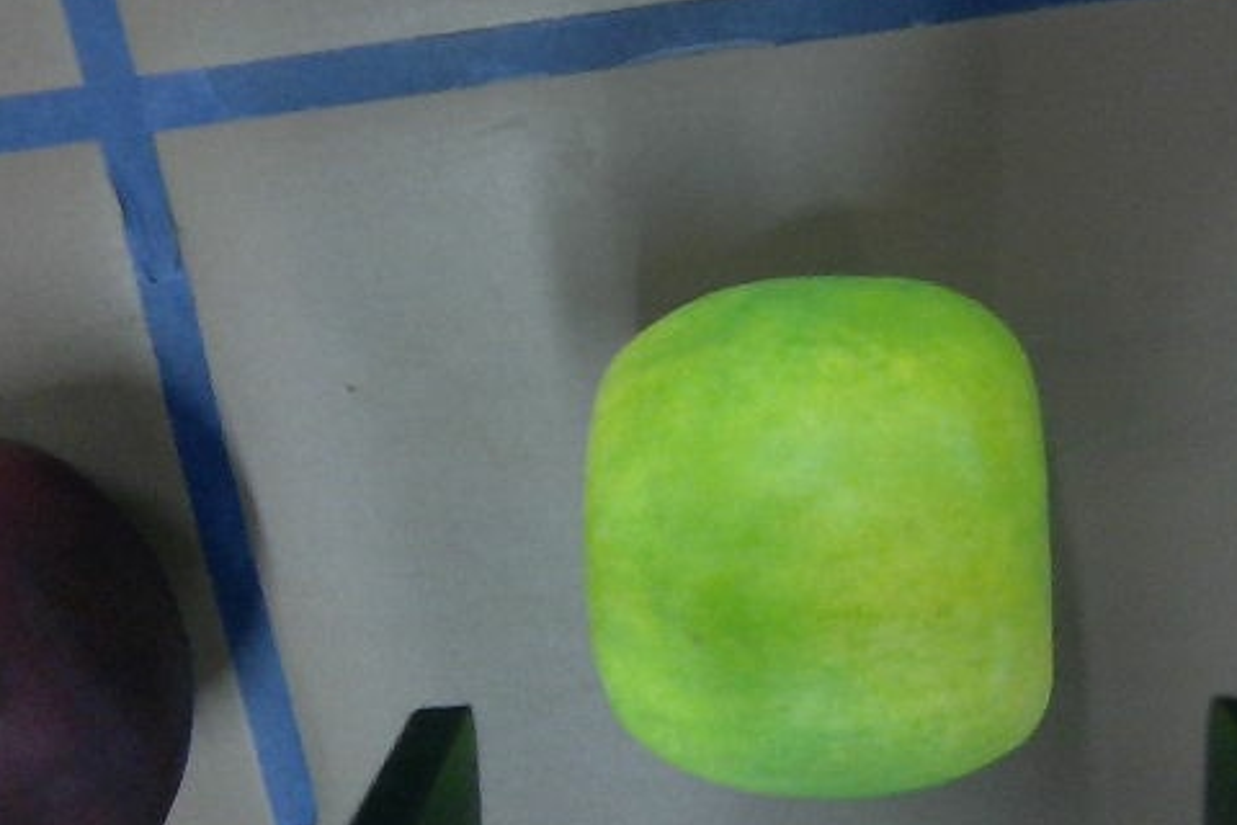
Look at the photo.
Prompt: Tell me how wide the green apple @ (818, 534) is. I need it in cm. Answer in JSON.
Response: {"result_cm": 6.7}

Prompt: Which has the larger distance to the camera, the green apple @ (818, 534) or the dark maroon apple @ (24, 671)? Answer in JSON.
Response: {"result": "dark maroon apple"}

